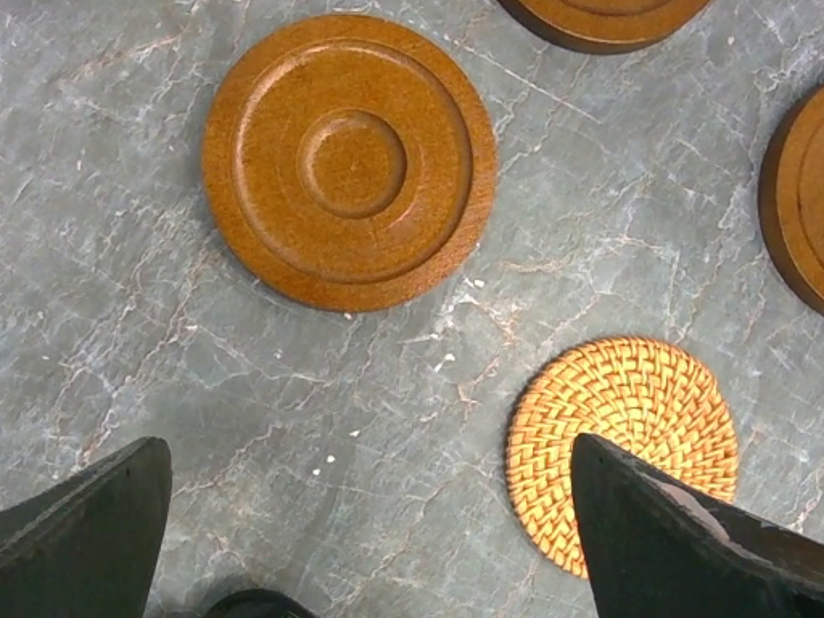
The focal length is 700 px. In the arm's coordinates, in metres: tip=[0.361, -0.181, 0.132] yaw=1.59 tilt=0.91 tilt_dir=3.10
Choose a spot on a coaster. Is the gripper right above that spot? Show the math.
Coaster: pixel (350, 160)
Where the gripper would land: (345, 420)
Gap right in the picture ≈ 0.002 m
Gap up in the picture ≈ 0.099 m
Picture right, in the arm's axes = (cos(yaw), sin(yaw)) = (cos(1.59), sin(1.59)) = (-0.019, 1.000)
Picture up, in the arm's axes = (-sin(yaw), cos(yaw)) = (-1.000, -0.019)
Move = gap right × picture right + gap up × picture up = 0.002 × (-0.019, 1.000) + 0.099 × (-1.000, -0.019) = (-0.099, 0.000) m
Goal = tip + move = (0.361, -0.181) + (-0.099, 0.000) = (0.262, -0.181) m
Length of the move = √((-0.099)² + 0.000²) = 0.099 m
Lined up (within 0.02 m)? 0.099 ≥ 0.02, so no
